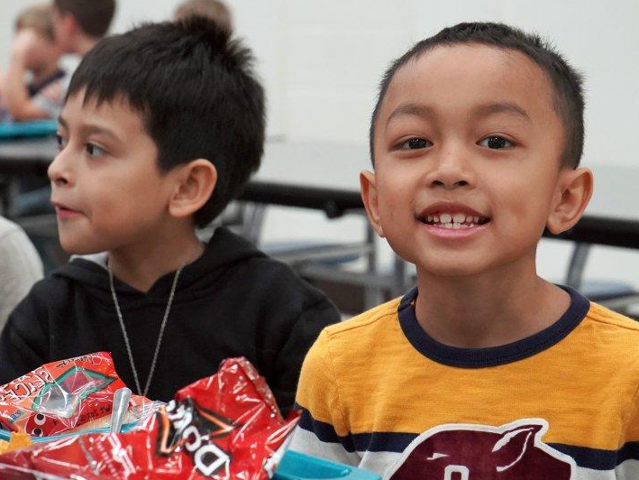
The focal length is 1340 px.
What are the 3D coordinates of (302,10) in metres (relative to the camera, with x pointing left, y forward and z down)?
(0.08, 6.30, -1.08)

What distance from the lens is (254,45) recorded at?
6.51 m

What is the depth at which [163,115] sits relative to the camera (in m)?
1.91

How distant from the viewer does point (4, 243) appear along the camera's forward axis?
228cm

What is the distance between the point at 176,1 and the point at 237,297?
17.1 feet

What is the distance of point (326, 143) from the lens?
16.3 ft

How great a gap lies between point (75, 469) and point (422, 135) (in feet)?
1.82

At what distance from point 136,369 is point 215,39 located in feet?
1.69

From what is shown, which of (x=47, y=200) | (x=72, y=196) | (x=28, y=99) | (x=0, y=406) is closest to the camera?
(x=0, y=406)

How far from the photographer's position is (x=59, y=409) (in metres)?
1.23

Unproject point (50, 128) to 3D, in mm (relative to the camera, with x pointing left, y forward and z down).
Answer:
(1055, 5221, -436)

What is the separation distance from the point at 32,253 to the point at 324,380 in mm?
1033

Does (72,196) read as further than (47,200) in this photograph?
No

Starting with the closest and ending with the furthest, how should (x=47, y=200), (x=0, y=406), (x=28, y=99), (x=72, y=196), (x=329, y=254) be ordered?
1. (x=0, y=406)
2. (x=72, y=196)
3. (x=329, y=254)
4. (x=47, y=200)
5. (x=28, y=99)

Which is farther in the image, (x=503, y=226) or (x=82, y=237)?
(x=82, y=237)

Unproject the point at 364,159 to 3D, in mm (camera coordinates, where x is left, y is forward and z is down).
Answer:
(-143, 4262, -256)

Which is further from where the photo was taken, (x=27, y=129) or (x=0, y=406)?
(x=27, y=129)

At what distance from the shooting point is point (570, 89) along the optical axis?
1402mm

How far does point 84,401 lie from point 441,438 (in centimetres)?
36

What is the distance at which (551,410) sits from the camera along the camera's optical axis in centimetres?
132

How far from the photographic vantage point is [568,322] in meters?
1.36

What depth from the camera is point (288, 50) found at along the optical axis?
6379 mm

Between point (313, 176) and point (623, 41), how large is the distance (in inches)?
74.4
